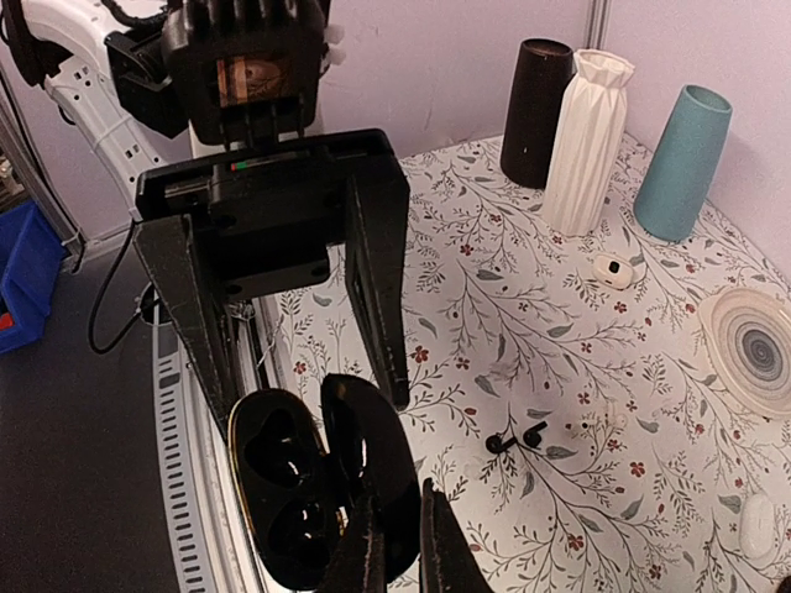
Q1. To aim at the open charging case at x=286, y=496, where should the TCP go, across and up or down, in mm?
A1. The sideways and vertical offset from the gripper's axis to the open charging case at x=286, y=496 is 28 mm to the left and 5 mm up.

